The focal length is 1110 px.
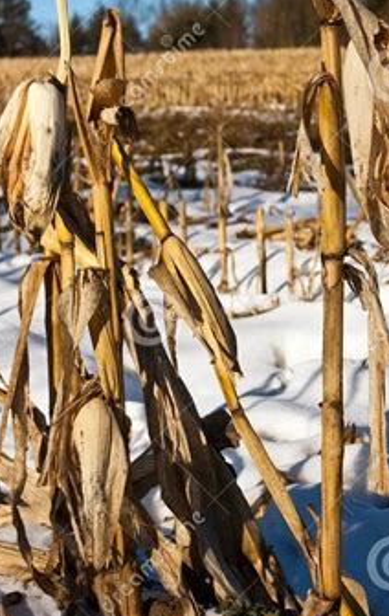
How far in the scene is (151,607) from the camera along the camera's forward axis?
2014 mm

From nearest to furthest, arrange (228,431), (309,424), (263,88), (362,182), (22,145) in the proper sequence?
(362,182)
(22,145)
(228,431)
(309,424)
(263,88)

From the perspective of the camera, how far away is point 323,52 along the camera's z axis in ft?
4.35

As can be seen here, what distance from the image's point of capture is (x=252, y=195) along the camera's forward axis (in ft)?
29.1

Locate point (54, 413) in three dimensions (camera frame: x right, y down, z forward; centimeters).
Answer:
(-22, 17, 181)

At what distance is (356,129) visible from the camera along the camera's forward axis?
1.31 metres

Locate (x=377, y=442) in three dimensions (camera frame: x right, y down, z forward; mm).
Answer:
(477, 351, 2901)

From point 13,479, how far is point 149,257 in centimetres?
477

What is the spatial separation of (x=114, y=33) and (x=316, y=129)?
43 cm

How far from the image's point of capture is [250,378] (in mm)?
4141

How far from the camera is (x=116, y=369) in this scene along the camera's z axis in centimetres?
173

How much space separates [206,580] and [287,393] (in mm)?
1956

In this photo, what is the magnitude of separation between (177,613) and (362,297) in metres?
0.76

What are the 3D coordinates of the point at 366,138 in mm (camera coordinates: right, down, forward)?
(205, -203, 1308)

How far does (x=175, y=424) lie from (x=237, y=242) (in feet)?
16.8

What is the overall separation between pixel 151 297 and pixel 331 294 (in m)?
4.23

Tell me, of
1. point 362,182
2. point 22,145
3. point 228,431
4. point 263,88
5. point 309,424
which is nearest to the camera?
point 362,182

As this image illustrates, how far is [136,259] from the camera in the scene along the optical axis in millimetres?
6525

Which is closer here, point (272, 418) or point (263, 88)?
point (272, 418)

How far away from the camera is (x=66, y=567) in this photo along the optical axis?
2.01m

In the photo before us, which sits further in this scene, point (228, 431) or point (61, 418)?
point (228, 431)

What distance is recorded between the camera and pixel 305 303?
16.7 feet

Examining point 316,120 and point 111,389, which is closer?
point 316,120
